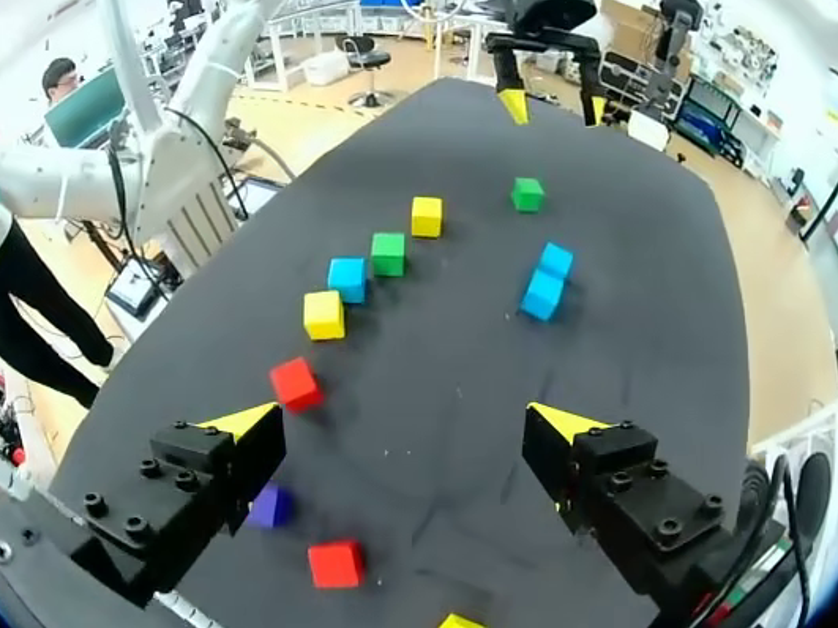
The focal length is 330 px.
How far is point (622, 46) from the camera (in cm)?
218.6
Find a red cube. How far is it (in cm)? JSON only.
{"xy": [295, 385], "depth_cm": 23.1}
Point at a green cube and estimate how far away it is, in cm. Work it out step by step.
Location: (390, 243)
Endpoints: (388, 234), (388, 275)
Size in the image = 275 - 234 = 41 px
True size ~ 3.9 cm
Depth = focal length * true size / size in the image = 330 * 3.9 / 41 = 31.4 cm
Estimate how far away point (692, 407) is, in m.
0.242
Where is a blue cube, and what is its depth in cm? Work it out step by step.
Location: (347, 272)
Endpoints: (345, 302), (348, 257)
Size in the image = sqrt((348 - 345)**2 + (302 - 257)**2) = 45 px
True size ~ 4.0 cm
Depth = focal length * true size / size in the image = 330 * 4.0 / 45 = 29.3 cm
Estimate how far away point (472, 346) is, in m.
0.288
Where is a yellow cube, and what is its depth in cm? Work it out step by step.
Location: (322, 306)
Endpoints: (322, 293), (325, 338)
Size in the image = sqrt((325 - 322)**2 + (338 - 293)**2) = 45 px
True size ~ 3.9 cm
Depth = focal length * true size / size in the image = 330 * 3.9 / 45 = 28.6 cm
